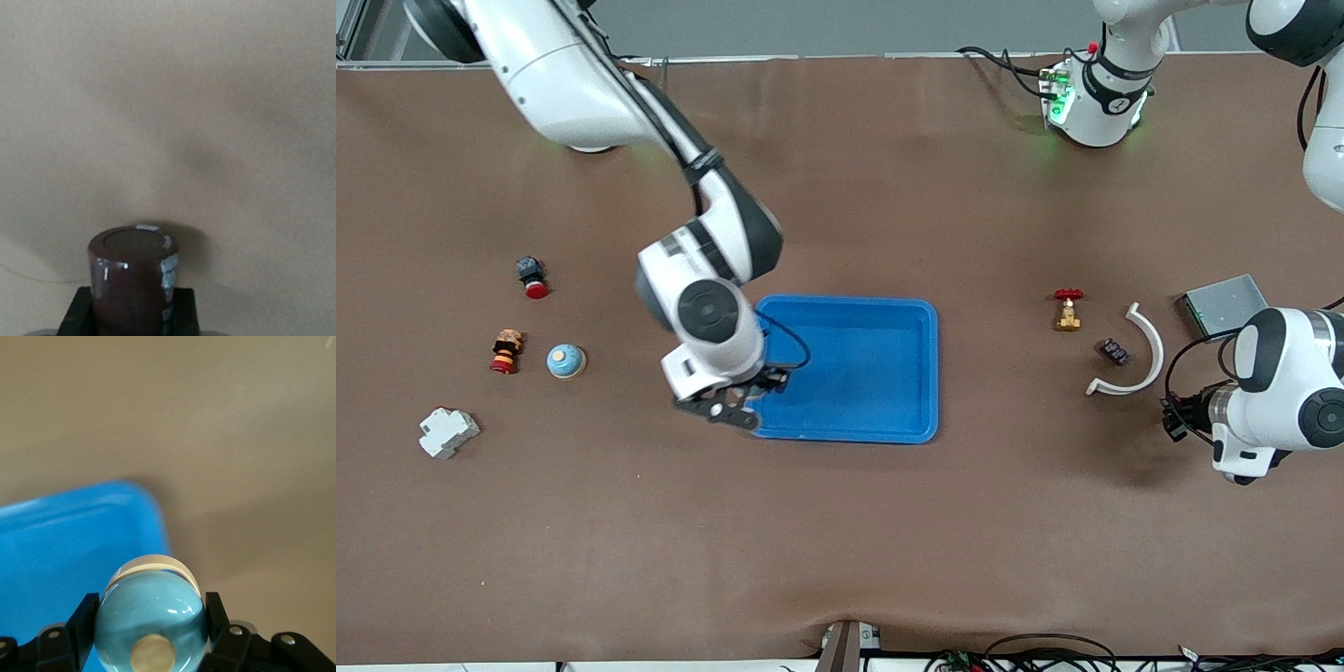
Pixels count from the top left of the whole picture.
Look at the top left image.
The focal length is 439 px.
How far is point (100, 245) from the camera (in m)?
0.141
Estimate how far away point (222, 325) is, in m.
0.170
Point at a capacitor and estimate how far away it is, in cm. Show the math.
Location: (132, 320)
Endpoints: (96, 326), (170, 326)
Size in the image = 170 − 96 = 74 px
Physical size ≈ 2.4 cm
Distance from the camera = focal length × physical size ÷ size in the image = 439 × 2.4 ÷ 74 = 14.2 cm
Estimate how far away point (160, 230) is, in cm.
15.4
